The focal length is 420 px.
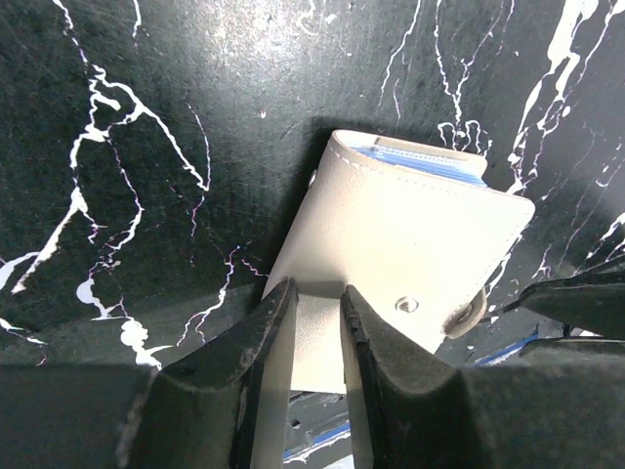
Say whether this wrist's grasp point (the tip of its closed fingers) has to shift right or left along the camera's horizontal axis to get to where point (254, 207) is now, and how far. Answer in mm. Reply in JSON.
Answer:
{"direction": "left", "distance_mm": 19}

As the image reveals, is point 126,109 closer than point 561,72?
Yes

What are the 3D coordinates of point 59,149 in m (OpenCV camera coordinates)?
(-0.058, -0.020, 0.097)

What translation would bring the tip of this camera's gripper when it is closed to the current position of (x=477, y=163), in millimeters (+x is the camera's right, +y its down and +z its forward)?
(59, -45, 2)

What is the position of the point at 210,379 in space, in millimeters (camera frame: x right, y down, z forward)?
(-16, 23, 68)

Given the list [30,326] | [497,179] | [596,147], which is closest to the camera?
[30,326]

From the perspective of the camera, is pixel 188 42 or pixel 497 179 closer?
pixel 188 42

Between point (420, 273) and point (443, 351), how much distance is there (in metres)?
0.174

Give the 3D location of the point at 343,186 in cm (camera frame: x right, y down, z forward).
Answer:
(0.9, -1.4, 12.2)

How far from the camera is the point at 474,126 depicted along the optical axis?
0.155 metres

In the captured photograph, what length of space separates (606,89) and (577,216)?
0.300 ft

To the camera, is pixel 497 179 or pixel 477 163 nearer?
pixel 477 163

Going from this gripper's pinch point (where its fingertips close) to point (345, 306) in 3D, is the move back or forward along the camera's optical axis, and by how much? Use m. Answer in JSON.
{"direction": "back", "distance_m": 0.025}

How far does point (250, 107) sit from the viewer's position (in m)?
0.112

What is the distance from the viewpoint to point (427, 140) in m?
0.149

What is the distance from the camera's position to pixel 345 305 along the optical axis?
0.409 ft

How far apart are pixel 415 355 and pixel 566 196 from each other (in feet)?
0.621

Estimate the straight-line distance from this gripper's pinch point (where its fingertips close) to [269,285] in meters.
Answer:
0.017

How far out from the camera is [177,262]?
0.133 metres

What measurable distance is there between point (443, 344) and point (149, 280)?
216 mm

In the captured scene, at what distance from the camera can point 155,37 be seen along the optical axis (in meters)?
0.092

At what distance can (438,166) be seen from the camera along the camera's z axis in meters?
0.140

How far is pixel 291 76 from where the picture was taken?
0.365ft

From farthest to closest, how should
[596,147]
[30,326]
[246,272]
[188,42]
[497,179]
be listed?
[596,147], [497,179], [246,272], [30,326], [188,42]

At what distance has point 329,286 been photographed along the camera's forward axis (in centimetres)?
14.4

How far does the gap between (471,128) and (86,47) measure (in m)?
0.125

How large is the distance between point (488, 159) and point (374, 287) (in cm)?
7.6
